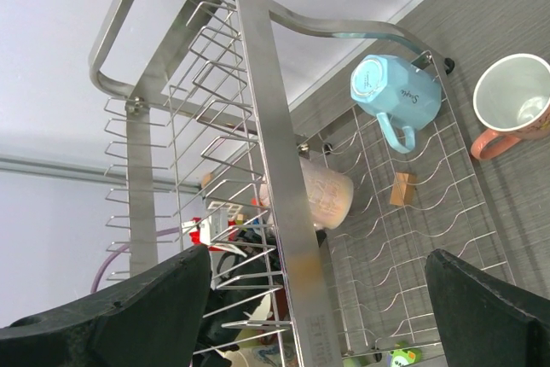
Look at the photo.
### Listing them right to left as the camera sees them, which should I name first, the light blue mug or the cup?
the cup

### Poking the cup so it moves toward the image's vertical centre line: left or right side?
right

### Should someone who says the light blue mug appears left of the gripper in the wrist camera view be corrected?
yes

